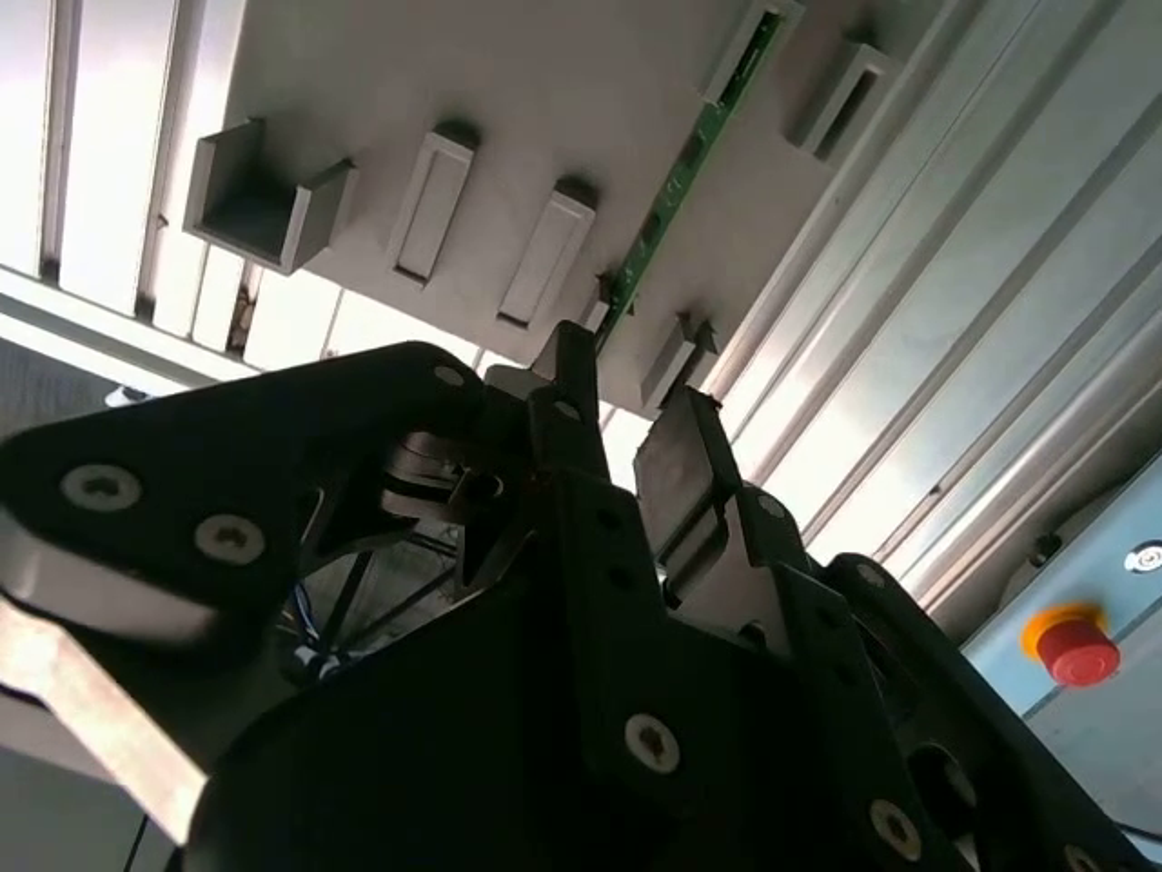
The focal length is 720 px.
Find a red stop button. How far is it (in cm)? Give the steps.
Location: (1066, 645)
Endpoints: (1053, 605), (1086, 688)
Size in pixels = √((1086 − 1053)² + (688 − 605)²) = 89 px
Actual size ≈ 3.7 cm
Distance = focal length × actual size ÷ size in pixels = 720 × 3.7 ÷ 89 = 29.9 cm
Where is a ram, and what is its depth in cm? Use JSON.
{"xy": [681, 171], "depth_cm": 25.2}
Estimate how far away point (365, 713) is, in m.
0.063
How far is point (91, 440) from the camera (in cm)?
7.3
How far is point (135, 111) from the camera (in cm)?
26.4
